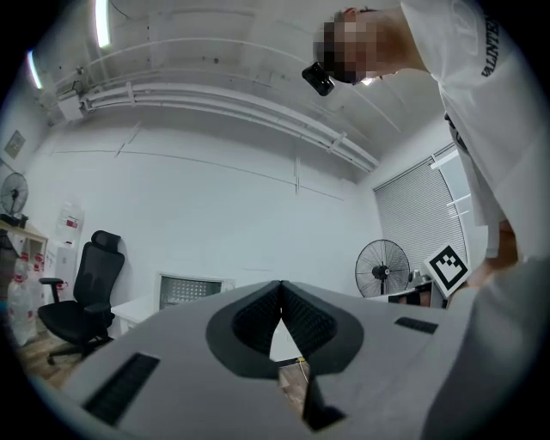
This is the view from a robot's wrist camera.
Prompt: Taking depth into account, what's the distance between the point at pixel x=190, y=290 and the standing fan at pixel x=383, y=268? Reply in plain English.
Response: 1.78 m

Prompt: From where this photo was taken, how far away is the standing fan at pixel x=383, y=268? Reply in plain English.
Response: It's roughly 1.15 m from the lens.

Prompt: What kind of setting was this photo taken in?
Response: An indoor office or workshop room

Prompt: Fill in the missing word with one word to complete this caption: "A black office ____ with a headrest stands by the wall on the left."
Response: Chair

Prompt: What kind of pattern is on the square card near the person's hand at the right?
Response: It has a blocky black-and-white pattern, like a fiducial marker.

